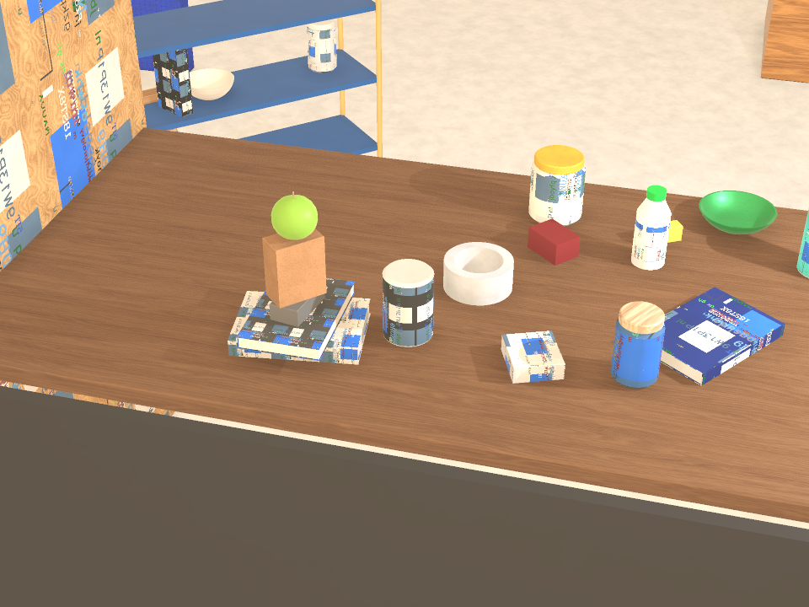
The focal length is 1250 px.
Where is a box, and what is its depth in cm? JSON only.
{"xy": [294, 268], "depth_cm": 174.0}
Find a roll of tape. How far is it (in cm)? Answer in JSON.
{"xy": [478, 273], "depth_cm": 188.9}
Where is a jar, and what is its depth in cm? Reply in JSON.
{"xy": [638, 345], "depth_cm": 168.6}
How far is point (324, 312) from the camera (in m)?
1.804
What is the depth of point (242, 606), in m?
1.623
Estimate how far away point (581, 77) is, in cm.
428.2
